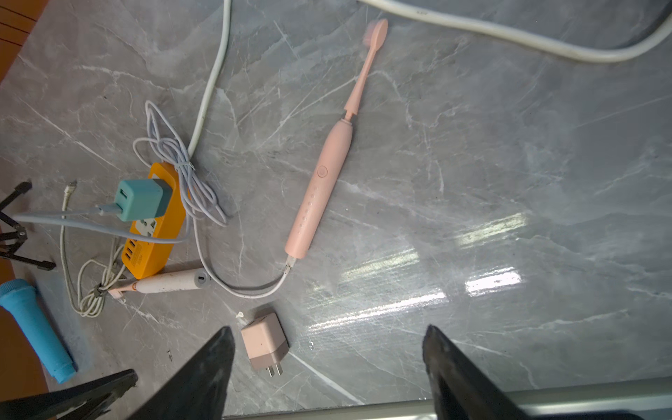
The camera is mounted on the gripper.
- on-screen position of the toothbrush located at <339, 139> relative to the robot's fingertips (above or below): Above.
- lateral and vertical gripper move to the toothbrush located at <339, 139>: 0.8 cm to the right and 4.1 cm up.
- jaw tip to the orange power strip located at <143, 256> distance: 34.6 cm.
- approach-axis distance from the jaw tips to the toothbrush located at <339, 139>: 16.1 cm.
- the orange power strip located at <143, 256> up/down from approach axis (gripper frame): 11.7 cm down.
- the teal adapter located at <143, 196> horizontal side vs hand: Left.
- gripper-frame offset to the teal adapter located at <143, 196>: 21.0 cm to the left, 2.2 cm down and 17.7 cm forward.
